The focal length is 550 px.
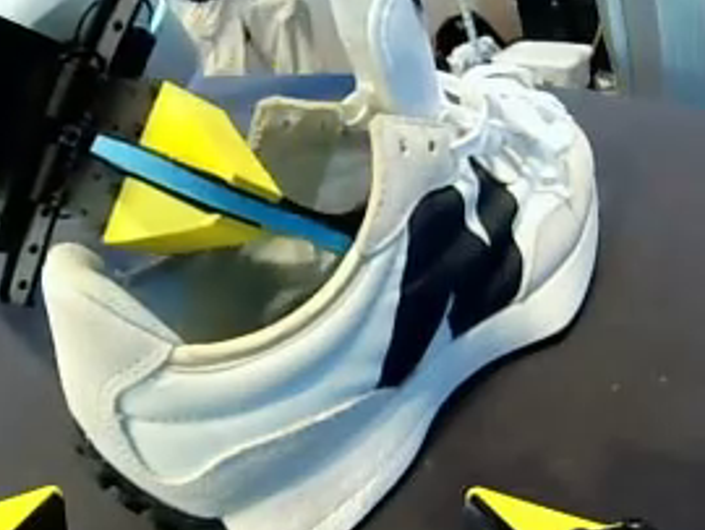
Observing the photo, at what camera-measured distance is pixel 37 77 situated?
0.172m

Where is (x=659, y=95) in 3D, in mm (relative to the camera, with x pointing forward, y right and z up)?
(655, 431, 233)

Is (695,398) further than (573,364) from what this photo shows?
No

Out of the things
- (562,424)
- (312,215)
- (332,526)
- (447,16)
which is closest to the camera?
(312,215)

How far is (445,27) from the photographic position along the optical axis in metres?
2.563

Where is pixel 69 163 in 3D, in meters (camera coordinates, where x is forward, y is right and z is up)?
(0.168, -0.095, 0.036)

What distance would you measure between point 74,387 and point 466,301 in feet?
0.433

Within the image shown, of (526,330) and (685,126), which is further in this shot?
(685,126)

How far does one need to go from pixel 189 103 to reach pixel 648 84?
0.743m

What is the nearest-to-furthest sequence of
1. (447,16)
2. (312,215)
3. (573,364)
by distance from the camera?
(312,215) < (573,364) < (447,16)

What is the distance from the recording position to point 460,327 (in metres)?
0.197

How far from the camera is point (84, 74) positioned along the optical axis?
167mm

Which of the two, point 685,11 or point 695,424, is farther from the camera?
point 685,11

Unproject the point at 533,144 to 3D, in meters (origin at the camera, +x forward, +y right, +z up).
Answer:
(0.228, 0.080, 0.052)

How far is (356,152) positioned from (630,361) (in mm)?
142

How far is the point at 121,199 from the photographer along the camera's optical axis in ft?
0.468

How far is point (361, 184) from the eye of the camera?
8.56 inches

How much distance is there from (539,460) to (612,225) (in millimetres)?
155

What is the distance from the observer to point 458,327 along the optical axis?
19.6 cm

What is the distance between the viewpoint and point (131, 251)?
5.83 inches

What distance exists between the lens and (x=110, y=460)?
136 mm

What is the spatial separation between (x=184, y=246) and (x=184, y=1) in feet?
5.142

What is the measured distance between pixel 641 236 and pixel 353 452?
19.7cm
